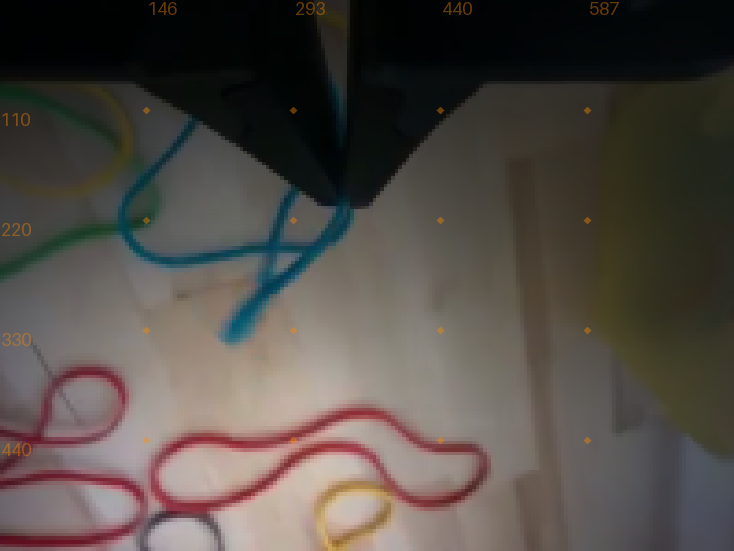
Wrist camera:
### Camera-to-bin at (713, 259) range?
Roughly 0.136 metres

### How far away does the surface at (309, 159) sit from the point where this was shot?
Roughly 0.082 metres

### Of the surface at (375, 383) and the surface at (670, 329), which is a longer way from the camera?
The surface at (375, 383)

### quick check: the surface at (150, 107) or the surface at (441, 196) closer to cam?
The surface at (150, 107)

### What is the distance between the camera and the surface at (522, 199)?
Roughly 0.180 metres

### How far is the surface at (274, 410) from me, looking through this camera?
Roughly 0.189 metres

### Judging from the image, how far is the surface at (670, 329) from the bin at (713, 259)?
Roughly 0.033 metres

